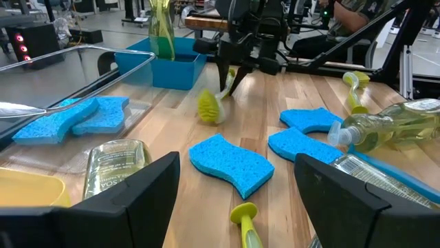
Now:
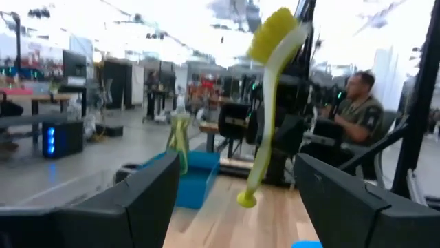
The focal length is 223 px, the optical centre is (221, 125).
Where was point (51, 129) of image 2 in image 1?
[19, 35]
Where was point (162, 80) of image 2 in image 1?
out of view
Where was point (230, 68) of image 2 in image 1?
out of view
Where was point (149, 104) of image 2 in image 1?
[126, 4]
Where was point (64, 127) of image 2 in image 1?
[31, 31]
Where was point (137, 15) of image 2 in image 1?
out of view
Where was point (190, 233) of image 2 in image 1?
[182, 108]
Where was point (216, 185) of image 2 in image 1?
[205, 71]
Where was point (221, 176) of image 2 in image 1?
[210, 62]
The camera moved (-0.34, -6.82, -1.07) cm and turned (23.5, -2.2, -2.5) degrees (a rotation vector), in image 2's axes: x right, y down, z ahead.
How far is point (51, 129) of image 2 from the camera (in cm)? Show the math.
Same point in image 1: (19, 35)
Lens distortion: small
With the camera's turn undone = (19, 35) rotated by (-23.5, 2.2, 2.5) degrees = (50, 125)
Shift in y = 125 - 129 = -4 px, too small to triangulate
Estimated depth ~ 295.5 cm
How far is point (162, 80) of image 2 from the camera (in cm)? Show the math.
Same point in image 1: out of view, so can't triangulate
Estimated depth ~ 520.5 cm
